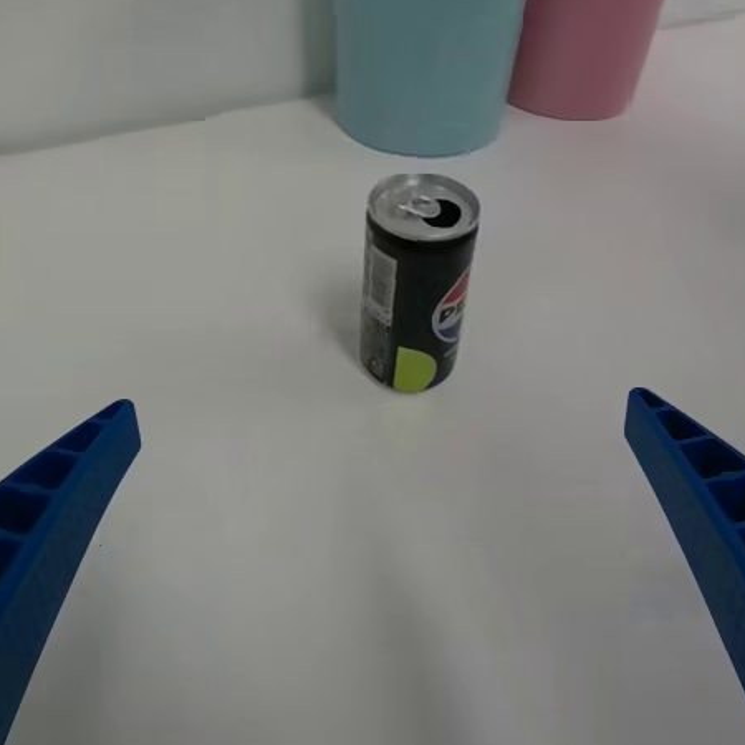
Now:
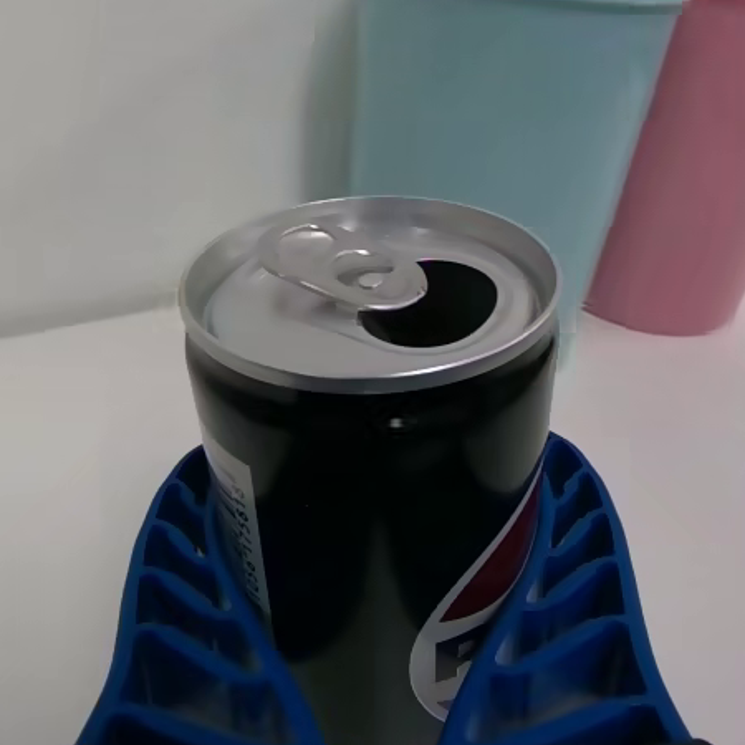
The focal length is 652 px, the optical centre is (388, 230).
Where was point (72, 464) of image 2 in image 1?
[168, 193]
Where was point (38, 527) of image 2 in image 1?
[156, 220]
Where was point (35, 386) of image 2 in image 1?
[131, 157]
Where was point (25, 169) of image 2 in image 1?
[107, 2]
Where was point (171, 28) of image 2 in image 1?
out of view
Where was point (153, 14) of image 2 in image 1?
out of view
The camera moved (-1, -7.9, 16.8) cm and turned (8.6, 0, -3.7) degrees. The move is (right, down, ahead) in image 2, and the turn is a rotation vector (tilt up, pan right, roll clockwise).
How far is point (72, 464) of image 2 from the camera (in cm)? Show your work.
Same point in image 1: (168, 193)
Lens distortion: small
Without the rotation = (168, 193) rotated by (-8.6, 0, 3.7) degrees = (167, 277)
Parallax in y = 277 − 464 = -187 px
Pixels from centre = 277 − 230 = 47 px
Depth = (focal length × move down − pixels from centre × move ahead) ÷ parallax = (652 × (-7.9) − 47 × 16.8) ÷ (-187) = (-5150.8 − 789.6) ÷ (-187) = -5940.4 ÷ (-187) = 31.8 cm
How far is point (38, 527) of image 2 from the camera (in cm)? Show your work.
Same point in image 1: (156, 220)
Lens distortion: small
Without the rotation = (156, 220) rotated by (-8.6, 0, 3.7) degrees = (152, 303)
Parallax in y = 303 − 527 = -224 px
Pixels from centre = 303 − 230 = 73 px
Depth = (focal length × move down − pixels from centre × move ahead) ÷ parallax = (652 × (-7.9) − 73 × 16.8) ÷ (-224) = (-5150.8 − 1226.4) ÷ (-224) = -6377.2 ÷ (-224) = 28.5 cm
